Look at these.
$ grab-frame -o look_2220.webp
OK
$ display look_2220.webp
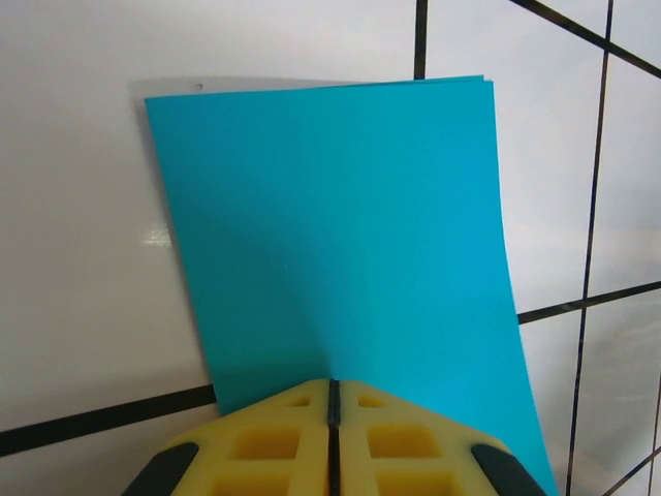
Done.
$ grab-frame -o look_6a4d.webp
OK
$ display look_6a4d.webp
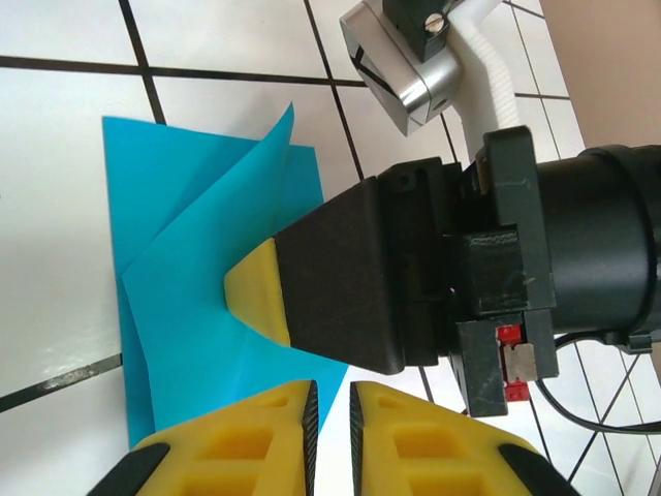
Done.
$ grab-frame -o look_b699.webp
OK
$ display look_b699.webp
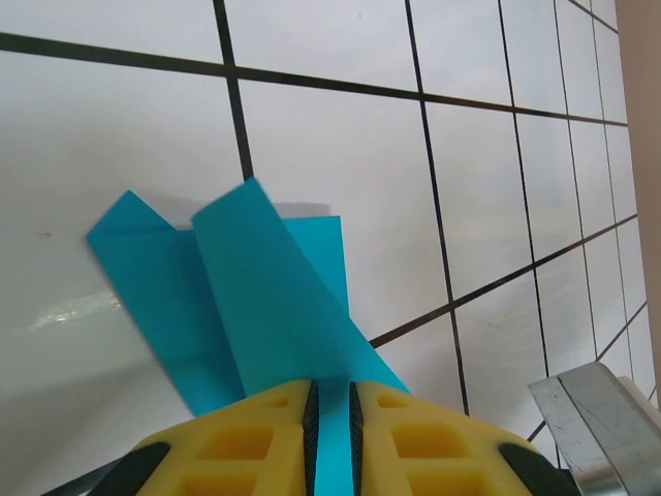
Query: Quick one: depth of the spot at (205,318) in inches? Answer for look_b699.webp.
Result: about 4.4 in
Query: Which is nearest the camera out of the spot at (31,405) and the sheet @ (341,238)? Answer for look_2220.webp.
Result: the spot at (31,405)
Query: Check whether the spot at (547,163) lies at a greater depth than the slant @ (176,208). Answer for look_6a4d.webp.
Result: no
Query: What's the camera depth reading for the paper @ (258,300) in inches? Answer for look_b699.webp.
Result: about 3.2 in
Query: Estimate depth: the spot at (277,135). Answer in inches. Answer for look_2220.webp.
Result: about 3.2 in
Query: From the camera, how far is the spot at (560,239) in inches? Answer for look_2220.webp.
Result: about 5.9 in
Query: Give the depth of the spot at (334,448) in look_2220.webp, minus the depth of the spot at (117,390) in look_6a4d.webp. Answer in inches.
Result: -2.3 in
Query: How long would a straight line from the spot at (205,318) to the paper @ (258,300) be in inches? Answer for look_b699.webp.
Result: about 1.6 in
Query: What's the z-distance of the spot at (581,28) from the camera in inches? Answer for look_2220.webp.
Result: about 5.6 in
